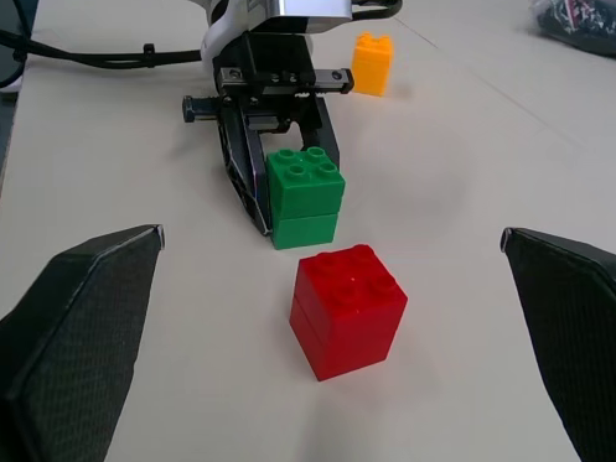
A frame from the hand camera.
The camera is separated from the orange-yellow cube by 14.8 in.
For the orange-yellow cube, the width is 1.1 in.
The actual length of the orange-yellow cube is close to 1.7 in.
